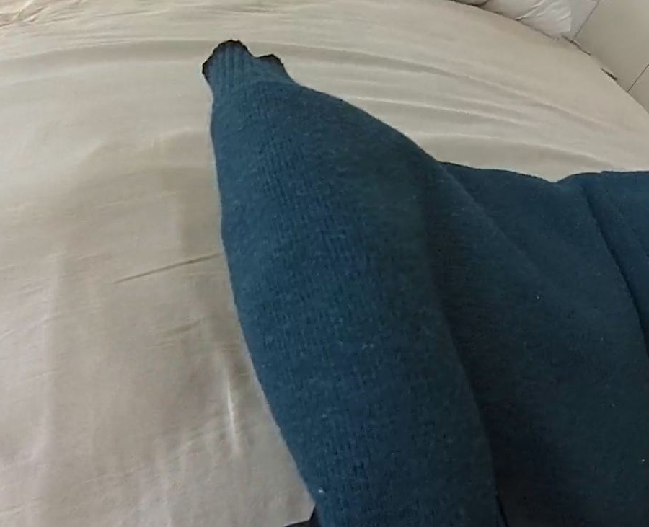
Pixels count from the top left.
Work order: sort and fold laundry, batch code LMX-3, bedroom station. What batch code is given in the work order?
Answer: The batch code is LMX-3.
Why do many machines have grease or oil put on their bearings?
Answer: Grease or oil reduces friction and wear so the parts turn smoothly and last longer.
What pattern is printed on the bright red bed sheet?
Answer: The sheet isn't red or printed; it is a plain cream or beige colour.
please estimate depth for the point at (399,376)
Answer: The point at (399,376) has a depth from the camera of 8.1 cm.
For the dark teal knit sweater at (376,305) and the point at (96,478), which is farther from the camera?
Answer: Measured from the camera, the farther of the dark teal knit sweater at (376,305) and the point at (96,478) is the point at (96,478).
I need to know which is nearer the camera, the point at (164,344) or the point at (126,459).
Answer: In this photo, of the point at (164,344) and the point at (126,459), the one closer to the camera is the point at (126,459).
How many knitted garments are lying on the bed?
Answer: Just one.
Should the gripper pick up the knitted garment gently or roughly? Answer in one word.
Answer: Gently
